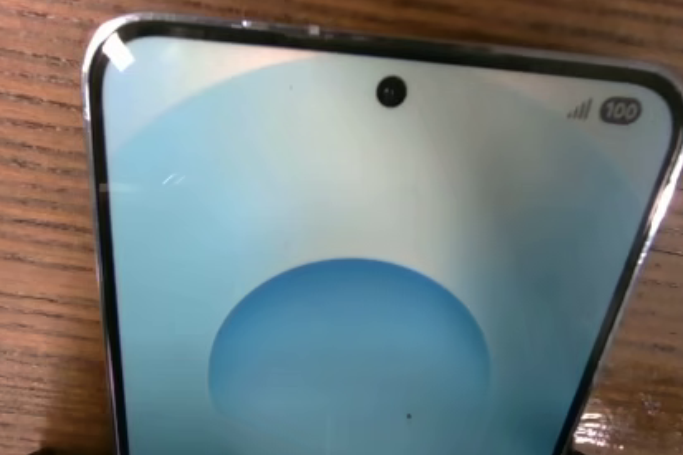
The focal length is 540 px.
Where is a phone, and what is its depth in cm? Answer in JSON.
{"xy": [382, 199], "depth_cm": 6.7}
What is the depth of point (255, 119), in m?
0.063
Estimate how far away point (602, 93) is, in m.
0.062
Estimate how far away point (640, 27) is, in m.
0.065
